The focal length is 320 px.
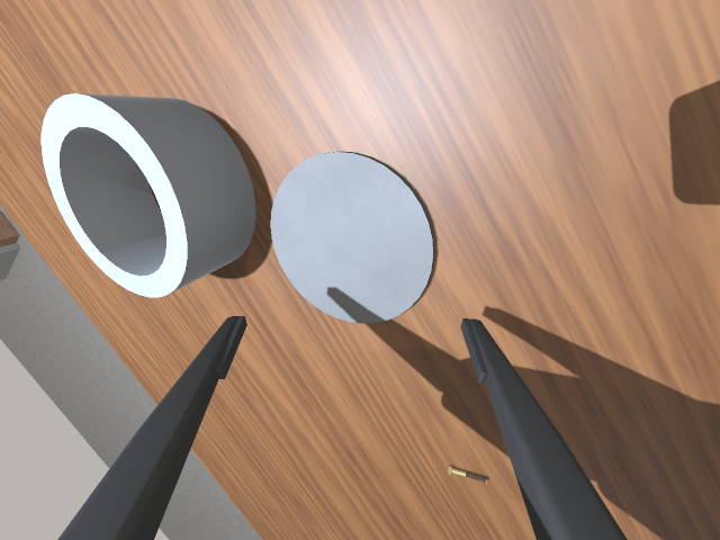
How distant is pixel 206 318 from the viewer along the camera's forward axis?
0.832ft

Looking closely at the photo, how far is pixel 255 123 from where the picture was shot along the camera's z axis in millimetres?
166

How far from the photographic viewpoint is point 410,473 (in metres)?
0.227

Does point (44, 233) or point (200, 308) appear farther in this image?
point (44, 233)

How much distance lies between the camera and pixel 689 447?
0.467ft

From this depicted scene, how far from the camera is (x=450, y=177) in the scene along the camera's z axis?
138mm

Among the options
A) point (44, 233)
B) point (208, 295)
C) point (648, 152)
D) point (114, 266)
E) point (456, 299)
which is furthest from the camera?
point (44, 233)

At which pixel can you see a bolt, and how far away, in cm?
(465, 474), 20.1 cm

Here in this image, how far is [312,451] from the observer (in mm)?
267

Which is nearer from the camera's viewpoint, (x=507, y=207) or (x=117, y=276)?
(x=507, y=207)

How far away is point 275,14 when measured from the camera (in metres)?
0.141

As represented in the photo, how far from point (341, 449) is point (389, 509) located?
63 millimetres

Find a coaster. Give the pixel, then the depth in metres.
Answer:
[352, 236], 0.165 metres

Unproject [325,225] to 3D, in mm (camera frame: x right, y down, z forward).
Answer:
(-18, -23, 169)

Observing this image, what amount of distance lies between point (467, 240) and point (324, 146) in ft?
0.265

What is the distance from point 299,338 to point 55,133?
168mm

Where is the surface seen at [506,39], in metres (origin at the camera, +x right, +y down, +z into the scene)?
(0.051, -0.080, 0.113)

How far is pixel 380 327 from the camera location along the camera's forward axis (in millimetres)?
186

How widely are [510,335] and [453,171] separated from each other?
0.270 feet
